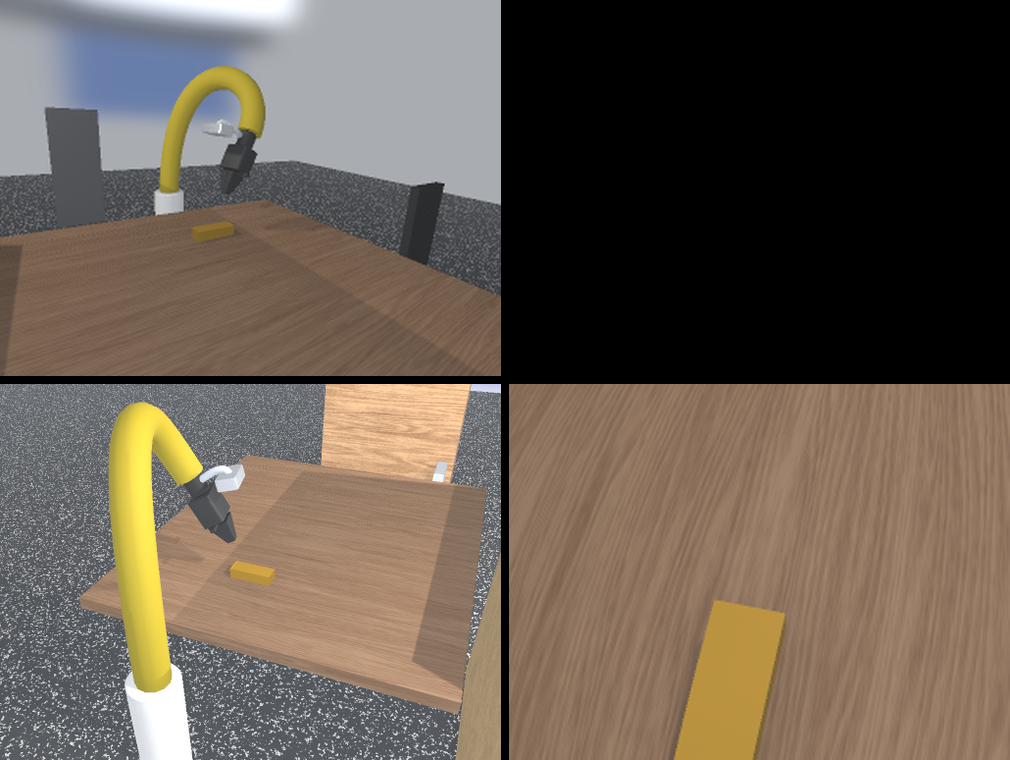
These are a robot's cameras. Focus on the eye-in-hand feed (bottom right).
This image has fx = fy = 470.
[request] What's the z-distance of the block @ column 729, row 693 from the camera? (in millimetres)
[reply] Roughly 195 mm.
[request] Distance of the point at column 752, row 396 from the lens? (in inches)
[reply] Roughly 11.5 in.
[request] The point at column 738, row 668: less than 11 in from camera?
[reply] Yes.
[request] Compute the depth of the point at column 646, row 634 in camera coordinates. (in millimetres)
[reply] Roughly 232 mm.
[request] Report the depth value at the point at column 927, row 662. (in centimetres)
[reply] Roughly 21.6 cm.
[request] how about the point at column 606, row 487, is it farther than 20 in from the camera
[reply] No.
